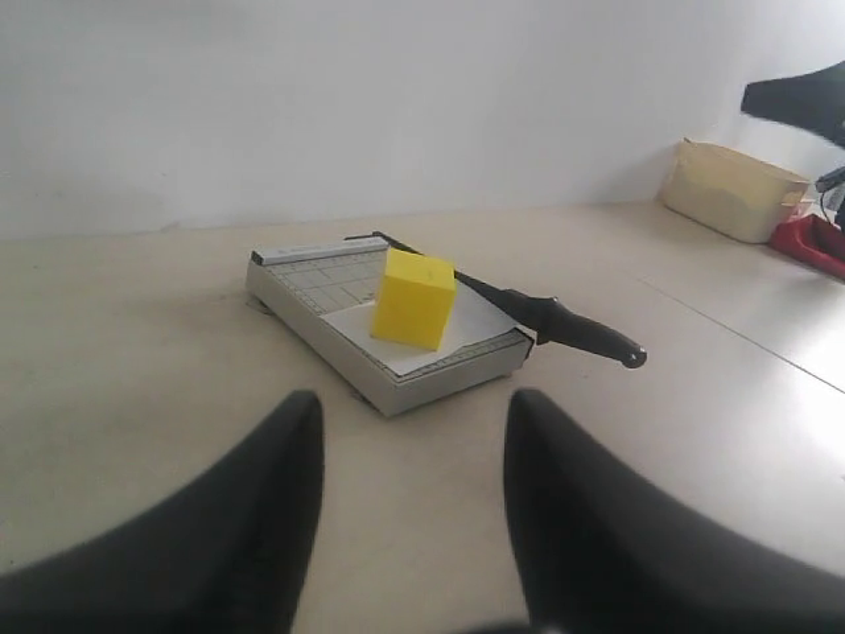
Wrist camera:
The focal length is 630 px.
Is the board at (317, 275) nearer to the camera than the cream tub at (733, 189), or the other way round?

The board

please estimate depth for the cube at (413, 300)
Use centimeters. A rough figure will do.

Approx. 53 cm

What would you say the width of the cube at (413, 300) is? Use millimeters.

Approx. 64 mm

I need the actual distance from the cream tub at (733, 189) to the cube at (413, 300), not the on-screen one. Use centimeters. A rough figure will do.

Approx. 103 cm

